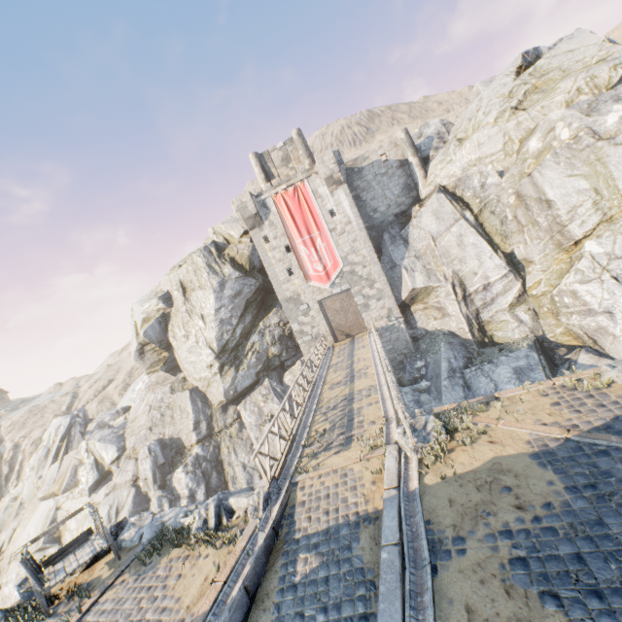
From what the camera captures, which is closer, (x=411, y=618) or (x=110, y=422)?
(x=411, y=618)

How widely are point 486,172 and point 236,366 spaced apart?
25.6m

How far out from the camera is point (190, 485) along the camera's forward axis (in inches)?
990

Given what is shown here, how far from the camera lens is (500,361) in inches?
789

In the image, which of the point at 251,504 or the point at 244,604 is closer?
the point at 244,604

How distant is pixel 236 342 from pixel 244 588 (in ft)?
74.2

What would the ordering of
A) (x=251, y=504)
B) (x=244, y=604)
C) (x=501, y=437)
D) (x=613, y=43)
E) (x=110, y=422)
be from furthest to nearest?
(x=110, y=422), (x=613, y=43), (x=251, y=504), (x=501, y=437), (x=244, y=604)

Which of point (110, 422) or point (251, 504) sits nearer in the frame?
point (251, 504)

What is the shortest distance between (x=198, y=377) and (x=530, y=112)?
109ft

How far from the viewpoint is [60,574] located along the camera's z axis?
7820 mm

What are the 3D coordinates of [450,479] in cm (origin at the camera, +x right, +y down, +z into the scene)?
(301, 364, 672)

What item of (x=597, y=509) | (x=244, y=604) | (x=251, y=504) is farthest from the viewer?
(x=251, y=504)

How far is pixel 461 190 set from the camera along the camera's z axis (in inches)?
961

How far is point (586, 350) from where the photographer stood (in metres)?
17.2

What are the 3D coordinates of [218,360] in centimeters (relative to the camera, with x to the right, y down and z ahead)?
(-829, 438, 2778)

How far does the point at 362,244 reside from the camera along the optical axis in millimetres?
25594

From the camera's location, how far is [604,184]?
52.8 ft

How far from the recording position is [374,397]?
40.3ft

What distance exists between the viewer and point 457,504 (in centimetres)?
603

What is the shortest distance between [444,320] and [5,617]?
25.3 m

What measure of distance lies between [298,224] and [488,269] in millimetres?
14754

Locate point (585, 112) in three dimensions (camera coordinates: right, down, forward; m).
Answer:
(15.06, -10.90, 17.06)

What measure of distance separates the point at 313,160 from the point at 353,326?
16487 millimetres
